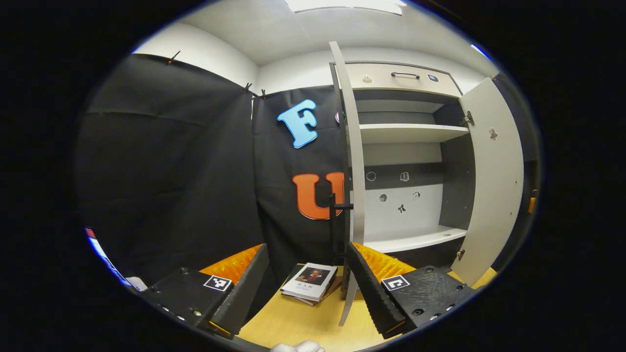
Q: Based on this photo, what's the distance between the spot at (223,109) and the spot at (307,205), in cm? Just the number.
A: 78.1
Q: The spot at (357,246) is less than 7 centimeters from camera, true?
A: nope
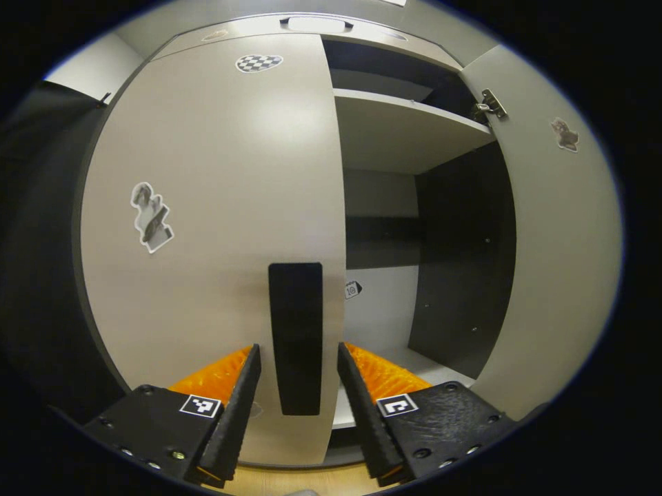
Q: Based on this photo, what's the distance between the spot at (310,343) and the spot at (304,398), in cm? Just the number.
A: 5.6
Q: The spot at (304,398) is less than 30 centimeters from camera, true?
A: yep
